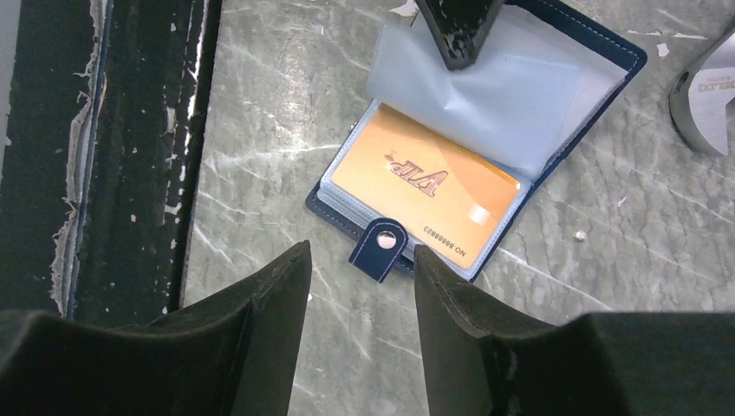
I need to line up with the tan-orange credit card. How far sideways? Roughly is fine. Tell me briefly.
Roughly 4 cm right.
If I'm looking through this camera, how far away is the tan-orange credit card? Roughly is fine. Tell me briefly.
Close to 20 cm.
